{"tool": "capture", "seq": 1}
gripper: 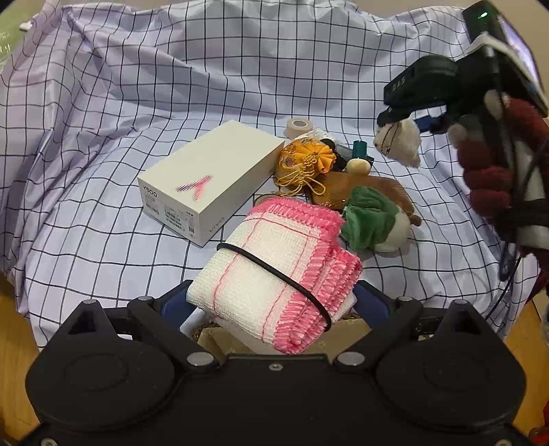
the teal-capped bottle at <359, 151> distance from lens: 37.4cm
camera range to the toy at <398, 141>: 25.0cm
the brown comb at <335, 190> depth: 32.6cm
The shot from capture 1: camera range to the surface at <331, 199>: 31.3cm
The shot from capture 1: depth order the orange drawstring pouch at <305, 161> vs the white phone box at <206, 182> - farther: The orange drawstring pouch
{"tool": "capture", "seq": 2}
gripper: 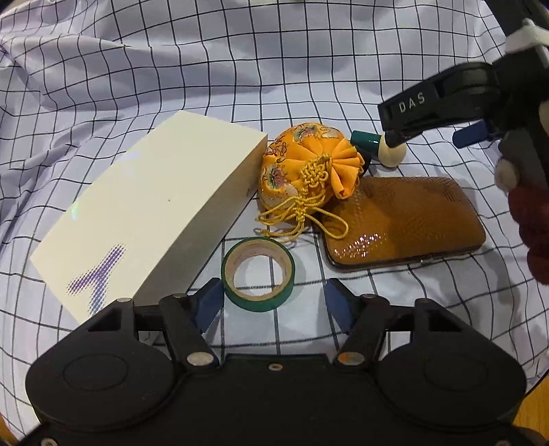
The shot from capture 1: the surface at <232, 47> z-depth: 38.1cm
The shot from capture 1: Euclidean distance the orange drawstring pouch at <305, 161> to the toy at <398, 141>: 11.5cm
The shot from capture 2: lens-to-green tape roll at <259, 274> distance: 17.4cm
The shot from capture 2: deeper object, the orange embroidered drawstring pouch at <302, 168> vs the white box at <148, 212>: The orange embroidered drawstring pouch
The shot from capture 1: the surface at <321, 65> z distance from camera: 42.4cm
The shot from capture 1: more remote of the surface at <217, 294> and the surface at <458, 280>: The surface at <458, 280>
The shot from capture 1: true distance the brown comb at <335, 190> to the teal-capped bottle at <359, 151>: 10.0cm
